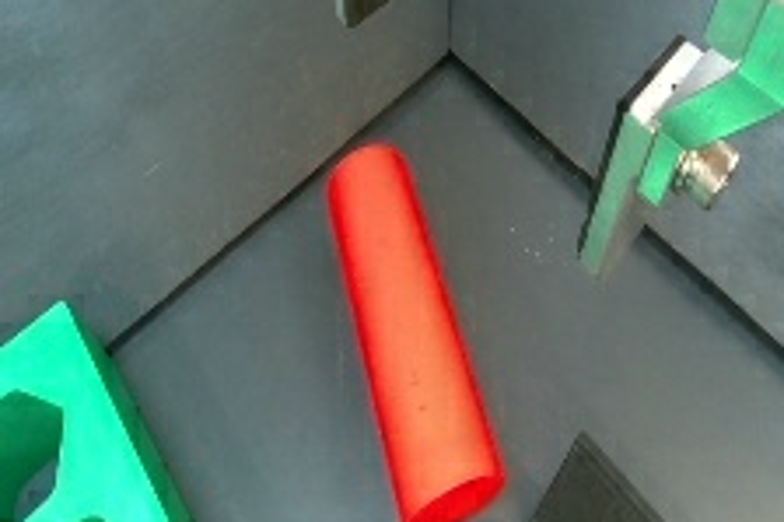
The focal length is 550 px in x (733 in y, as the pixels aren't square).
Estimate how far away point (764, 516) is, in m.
0.267
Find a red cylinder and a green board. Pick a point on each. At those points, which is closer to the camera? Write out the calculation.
Red cylinder: pixel (418, 341), depth ≈ 25.9 cm
Green board: pixel (89, 516), depth ≈ 22.0 cm
Comparison: 22.0 < 25.9
Answer: green board
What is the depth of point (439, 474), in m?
0.230
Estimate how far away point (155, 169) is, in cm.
30.9
